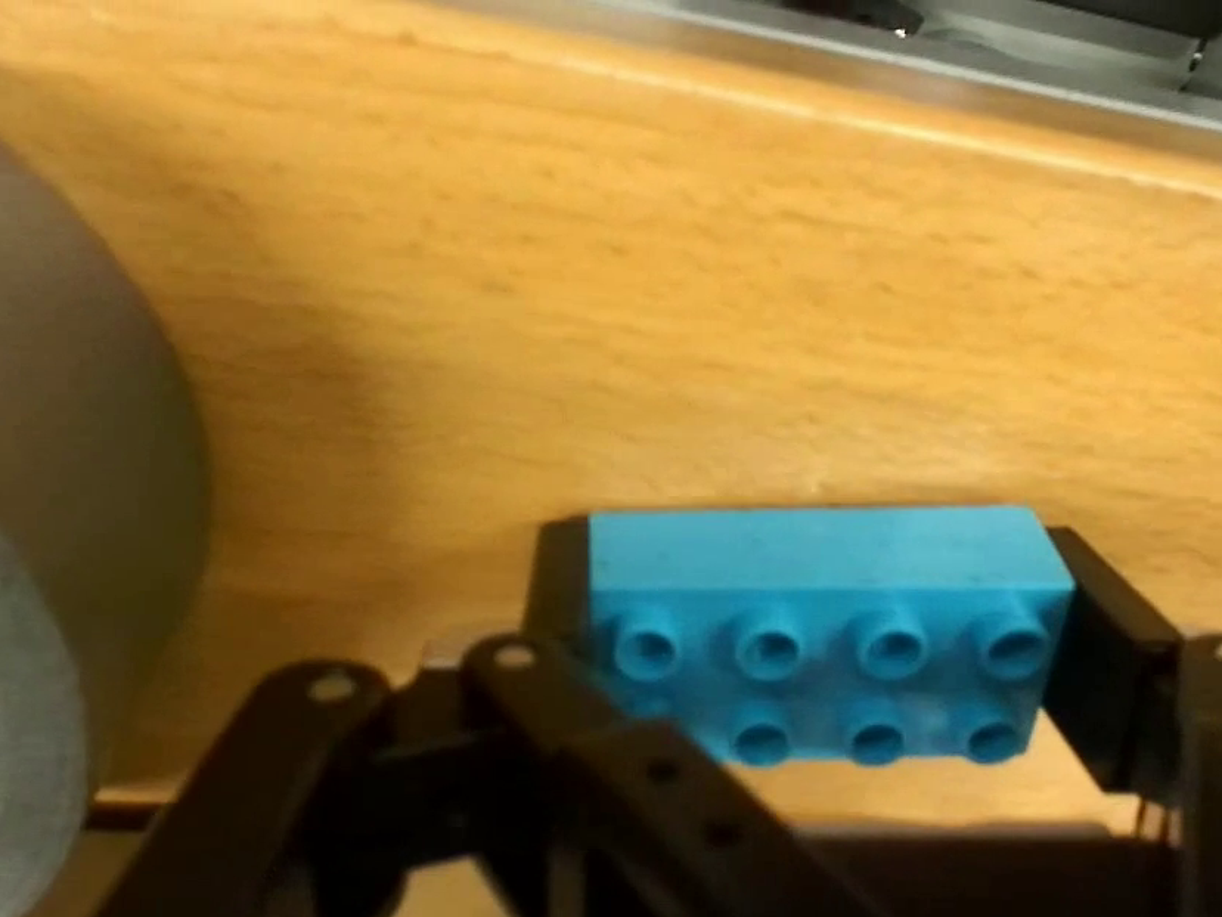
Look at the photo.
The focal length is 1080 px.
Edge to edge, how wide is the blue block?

approximately 0.036 m

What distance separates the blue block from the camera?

approximately 0.144 m

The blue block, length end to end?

approximately 0.066 m

